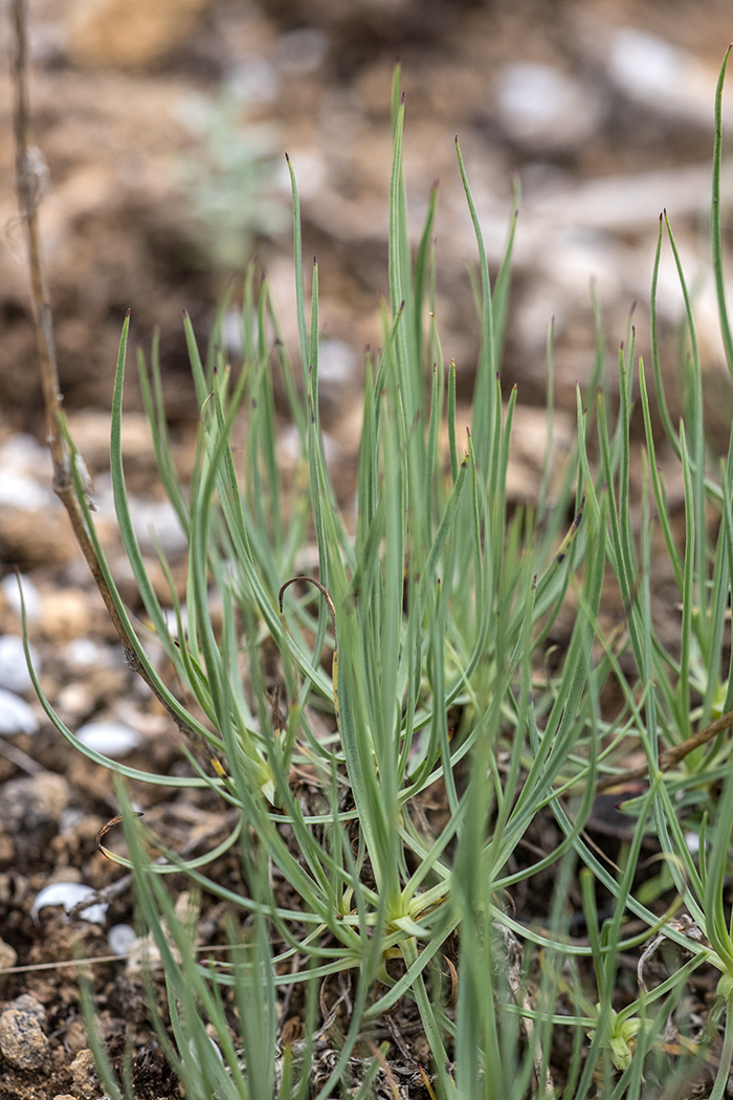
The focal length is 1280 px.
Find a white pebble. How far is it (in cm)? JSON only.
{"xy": [546, 106], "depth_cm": 50.2}
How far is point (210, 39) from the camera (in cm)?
50.5
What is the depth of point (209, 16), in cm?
50.7
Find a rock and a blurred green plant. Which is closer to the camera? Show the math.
Rock: at (661, 74), depth ≈ 50.9 cm
Blurred green plant: at (228, 180), depth ≈ 42.3 cm
Compare the depths: 42.3 < 50.9
Closer to the camera: blurred green plant
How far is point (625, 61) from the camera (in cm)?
51.1
